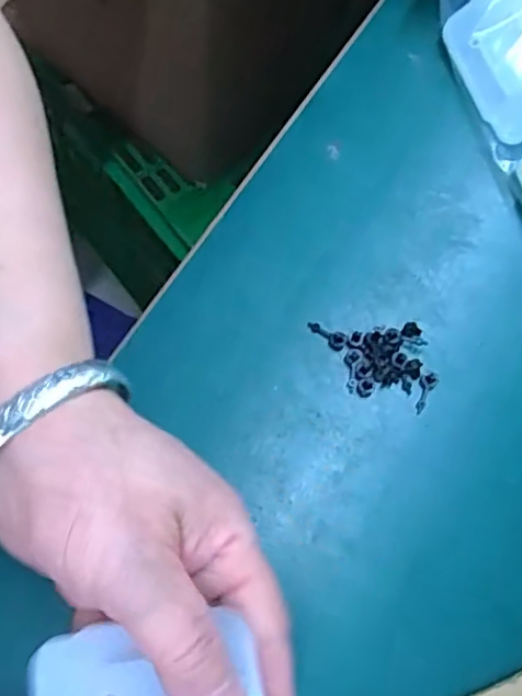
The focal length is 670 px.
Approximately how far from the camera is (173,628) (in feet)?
0.574

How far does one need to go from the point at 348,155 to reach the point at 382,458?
0.142 m

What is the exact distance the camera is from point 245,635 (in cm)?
19.4

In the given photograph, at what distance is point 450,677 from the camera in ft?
0.784

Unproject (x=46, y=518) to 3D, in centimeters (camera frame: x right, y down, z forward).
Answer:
(-5.7, 4.6, 17.6)

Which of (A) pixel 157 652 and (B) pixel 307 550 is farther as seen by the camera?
(B) pixel 307 550

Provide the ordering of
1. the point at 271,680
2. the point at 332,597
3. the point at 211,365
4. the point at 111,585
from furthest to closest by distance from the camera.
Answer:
the point at 211,365 → the point at 332,597 → the point at 271,680 → the point at 111,585

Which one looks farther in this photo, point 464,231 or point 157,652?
point 464,231

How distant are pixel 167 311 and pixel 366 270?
0.293 ft

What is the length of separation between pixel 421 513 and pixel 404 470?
0.018m

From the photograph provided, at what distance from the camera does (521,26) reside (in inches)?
12.29

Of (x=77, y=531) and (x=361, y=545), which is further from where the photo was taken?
(x=361, y=545)

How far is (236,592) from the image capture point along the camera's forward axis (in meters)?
0.195

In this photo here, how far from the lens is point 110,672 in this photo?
0.197 meters

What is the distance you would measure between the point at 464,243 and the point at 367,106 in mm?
80

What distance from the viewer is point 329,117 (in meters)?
0.321

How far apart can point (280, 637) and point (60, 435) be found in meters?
0.088

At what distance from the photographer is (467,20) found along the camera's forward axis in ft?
1.080

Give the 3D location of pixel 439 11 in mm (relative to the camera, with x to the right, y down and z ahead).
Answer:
(84, -159, 334)

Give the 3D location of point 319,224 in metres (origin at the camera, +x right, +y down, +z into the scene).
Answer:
(0.026, -0.055, 0.310)

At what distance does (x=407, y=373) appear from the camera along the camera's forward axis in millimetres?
281

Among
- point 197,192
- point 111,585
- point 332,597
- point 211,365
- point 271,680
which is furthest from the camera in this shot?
point 197,192

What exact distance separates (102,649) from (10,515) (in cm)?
5.3
